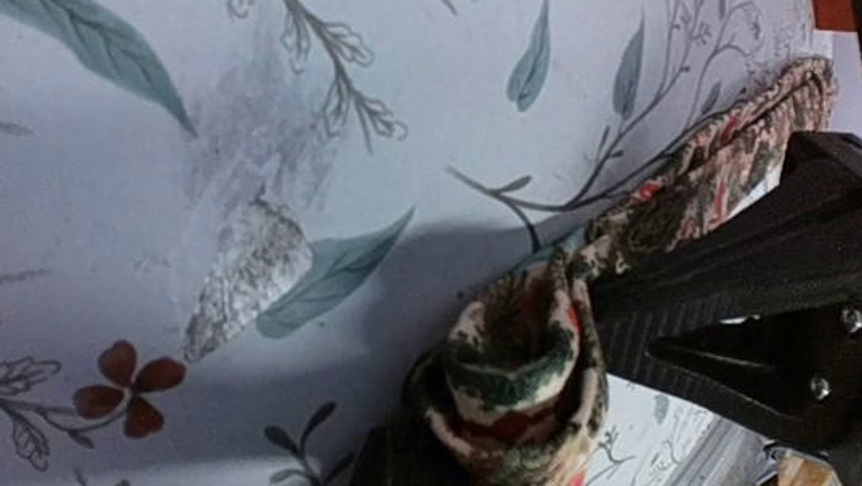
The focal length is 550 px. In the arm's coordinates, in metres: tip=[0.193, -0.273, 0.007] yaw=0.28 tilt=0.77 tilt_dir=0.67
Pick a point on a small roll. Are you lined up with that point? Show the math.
Small roll: pixel (524, 379)
Spot straight below the gripper: (405, 446)
Offset right in the picture ≈ 0.008 m
Offset up in the picture ≈ 0.021 m
Picture right, in the arm's axes = (cos(yaw), sin(yaw)) = (cos(0.28), sin(0.28)) = (0.961, 0.276)
Picture up, in the arm's axes = (-sin(yaw), cos(yaw)) = (-0.276, 0.961)
Move = offset right · picture right + offset up · picture up = 0.008 · (0.961, 0.276) + 0.021 · (-0.276, 0.961) = (0.002, 0.022) m
Goal = tip + move = (0.193, -0.273) + (0.002, 0.022) = (0.195, -0.251) m
Distance to move = √(0.002² + 0.022²) = 0.022 m
Lined up (within 0.02 m)? 0.022 ≥ 0.02, so no
